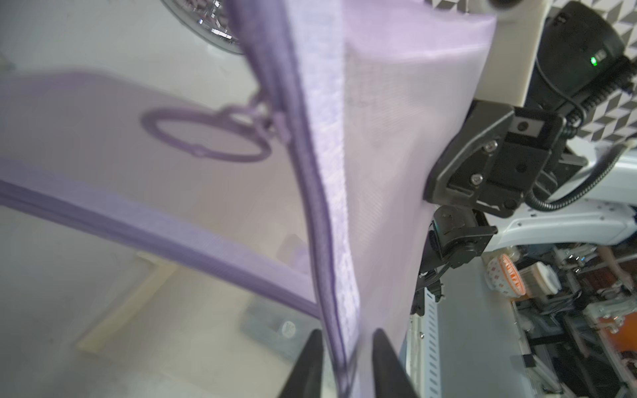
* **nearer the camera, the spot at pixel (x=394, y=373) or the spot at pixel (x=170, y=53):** the spot at pixel (x=394, y=373)
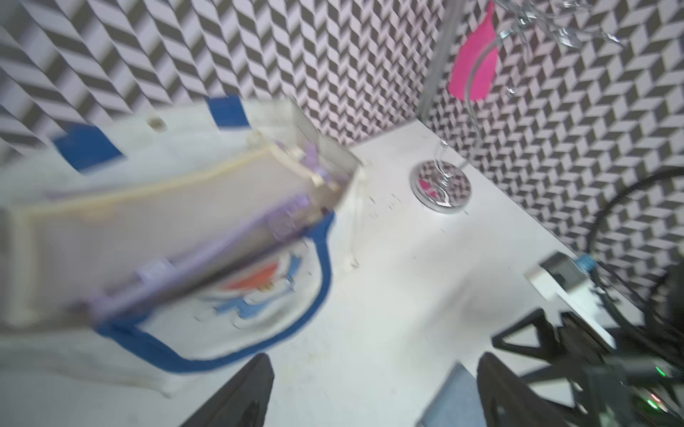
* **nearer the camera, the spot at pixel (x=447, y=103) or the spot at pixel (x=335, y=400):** the spot at pixel (x=335, y=400)
